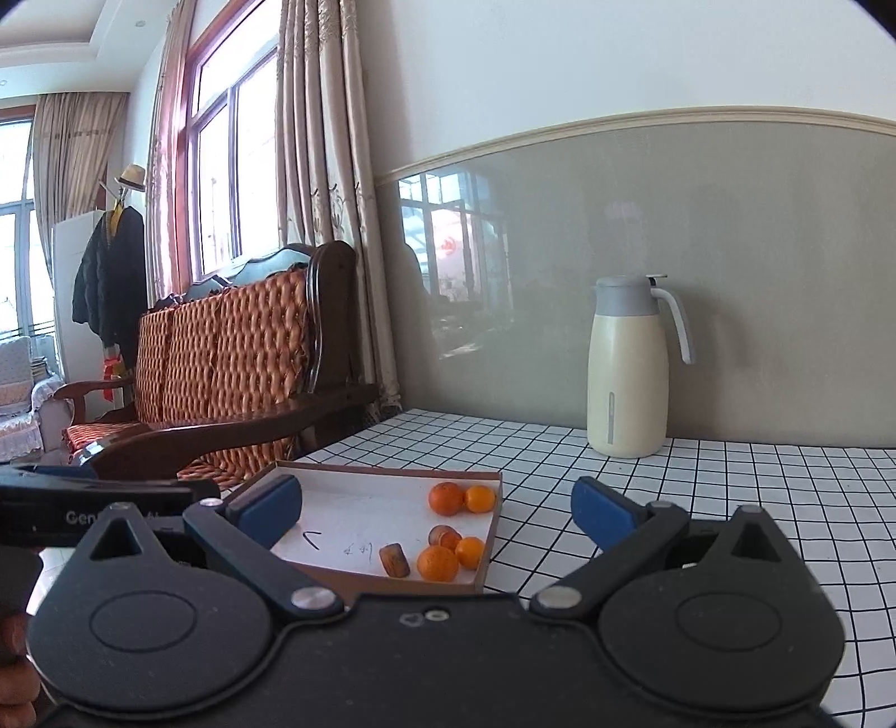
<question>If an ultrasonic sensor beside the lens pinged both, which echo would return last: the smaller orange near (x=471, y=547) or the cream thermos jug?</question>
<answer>the cream thermos jug</answer>
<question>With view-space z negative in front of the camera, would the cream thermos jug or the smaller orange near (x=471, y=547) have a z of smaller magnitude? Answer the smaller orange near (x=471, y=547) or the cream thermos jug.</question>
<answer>the smaller orange</answer>
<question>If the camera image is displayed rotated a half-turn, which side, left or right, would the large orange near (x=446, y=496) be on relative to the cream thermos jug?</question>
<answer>right</answer>
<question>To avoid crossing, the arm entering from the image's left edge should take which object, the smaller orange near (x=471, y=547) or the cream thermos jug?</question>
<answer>the smaller orange</answer>
